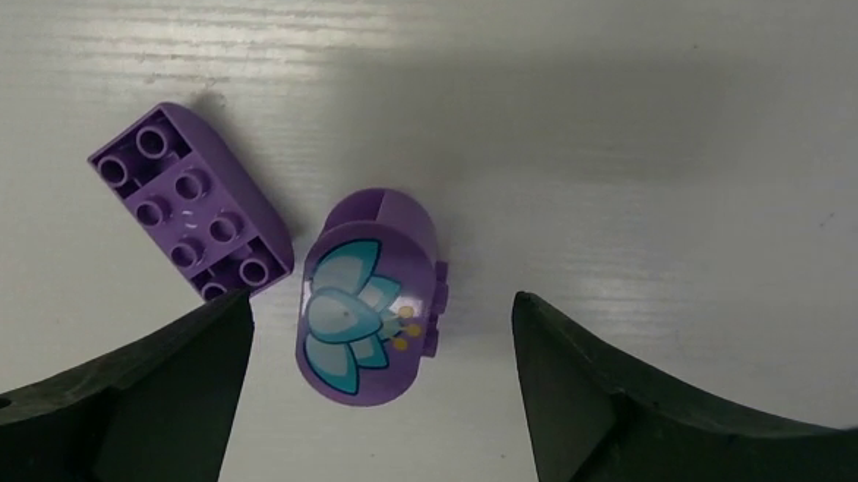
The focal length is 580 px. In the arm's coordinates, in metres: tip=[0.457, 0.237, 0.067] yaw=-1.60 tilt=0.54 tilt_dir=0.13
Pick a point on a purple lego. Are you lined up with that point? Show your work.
Purple lego: at (170, 169)
Spot straight below the gripper: (387, 280)
Offset right in the image ≈ -0.064 m
Offset up in the image ≈ 0.029 m
Image right, in the arm's axes = (cos(yaw), sin(yaw)) = (cos(-1.60), sin(-1.60)) = (-0.029, -1.000)
Image up, in the arm's axes = (-sin(yaw), cos(yaw)) = (1.000, -0.029)
Move = offset right * image right + offset up * image up = -0.064 * (-0.029, -1.000) + 0.029 * (1.000, -0.029) = (0.031, 0.063) m
New position = tip + move = (0.457, 0.237) + (0.031, 0.063) = (0.488, 0.300) m
Distance to move = sqrt(0.031^2 + 0.063^2) = 0.070 m
Lined up (within 0.02 m)? 0.070 >= 0.02, so no
